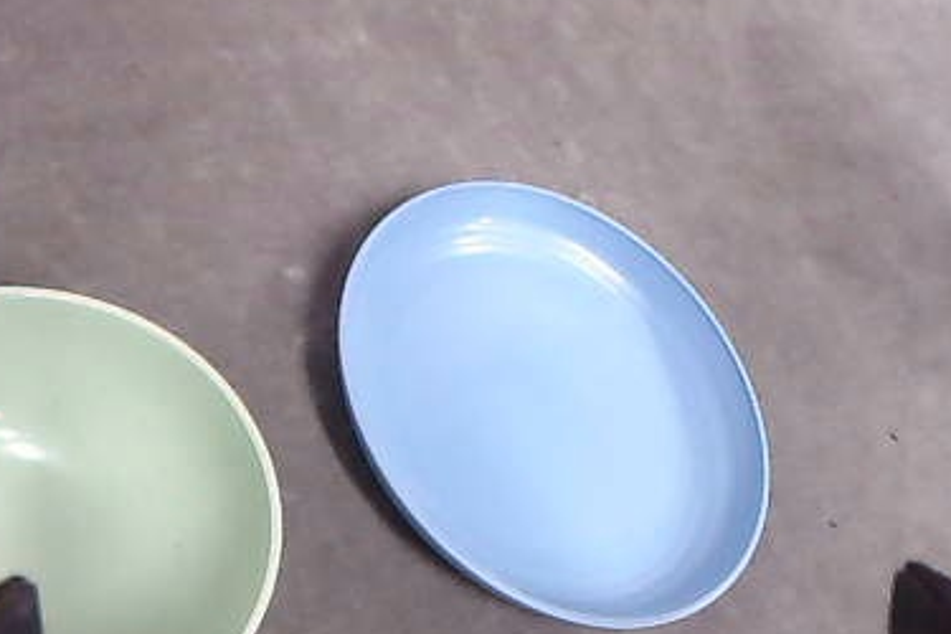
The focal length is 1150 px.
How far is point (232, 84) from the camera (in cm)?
49.5
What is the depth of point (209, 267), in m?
0.440
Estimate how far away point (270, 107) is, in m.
0.500
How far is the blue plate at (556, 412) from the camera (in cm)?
45.3
